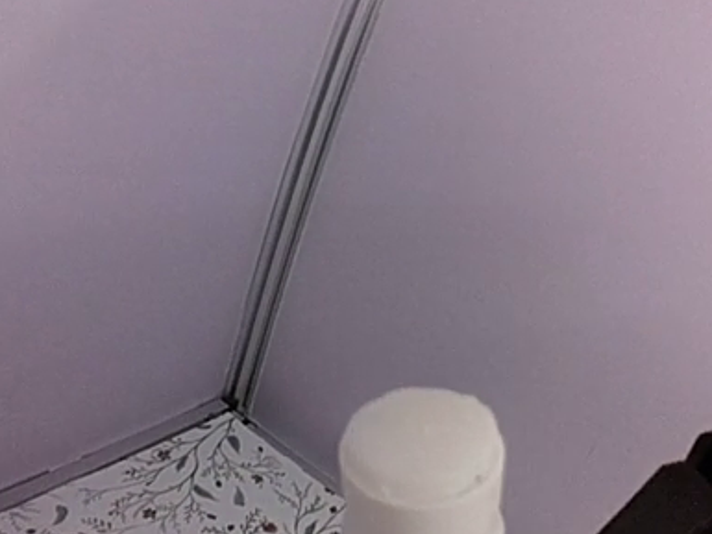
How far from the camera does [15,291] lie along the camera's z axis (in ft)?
1.60

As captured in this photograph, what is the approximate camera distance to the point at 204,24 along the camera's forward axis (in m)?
0.52

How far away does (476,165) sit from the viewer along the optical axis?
0.63 metres

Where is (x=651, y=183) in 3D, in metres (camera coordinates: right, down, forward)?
(0.273, -0.077, 0.535)

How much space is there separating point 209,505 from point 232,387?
0.23m

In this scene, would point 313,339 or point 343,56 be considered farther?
point 313,339

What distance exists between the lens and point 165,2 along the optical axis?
0.47 m

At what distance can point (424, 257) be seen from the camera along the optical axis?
0.67m

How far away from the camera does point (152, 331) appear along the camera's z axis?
0.66m

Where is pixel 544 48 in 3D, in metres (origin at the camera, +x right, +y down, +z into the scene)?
(0.182, -0.214, 0.571)

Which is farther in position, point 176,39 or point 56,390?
point 56,390

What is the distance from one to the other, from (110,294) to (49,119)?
7.88 inches

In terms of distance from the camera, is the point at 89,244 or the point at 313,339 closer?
the point at 89,244

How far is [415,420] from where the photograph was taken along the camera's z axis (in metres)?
0.07

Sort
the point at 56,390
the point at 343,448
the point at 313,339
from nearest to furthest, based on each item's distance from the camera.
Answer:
the point at 343,448, the point at 56,390, the point at 313,339

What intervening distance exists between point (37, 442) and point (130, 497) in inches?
4.36

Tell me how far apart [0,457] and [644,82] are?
2.344 ft

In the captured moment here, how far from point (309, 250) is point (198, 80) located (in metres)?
0.27

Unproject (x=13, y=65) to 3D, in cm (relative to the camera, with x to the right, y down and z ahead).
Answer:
(-24.8, -14.1, 39.3)

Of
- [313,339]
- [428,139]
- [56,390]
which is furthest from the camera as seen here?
[313,339]

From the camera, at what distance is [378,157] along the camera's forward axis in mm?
687

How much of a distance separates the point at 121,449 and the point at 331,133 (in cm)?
43.0

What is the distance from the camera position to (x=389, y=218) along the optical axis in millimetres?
690
